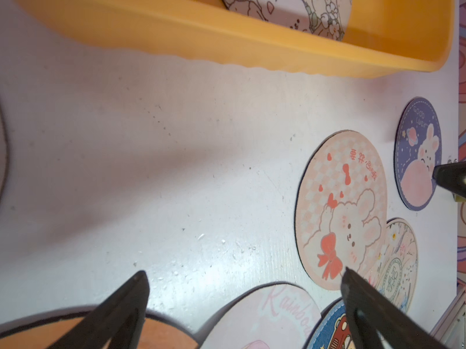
### how far do I still have to push forward to be even with the shallow yellow plastic storage box seen at (398, 34)
[cm]
20.2 centimeters

### What's the left-right and up-down distance between where the gripper is pointing and the shallow yellow plastic storage box seen at (398, 34)? [cm]
Right 17.8 centimeters, up 11.9 centimeters

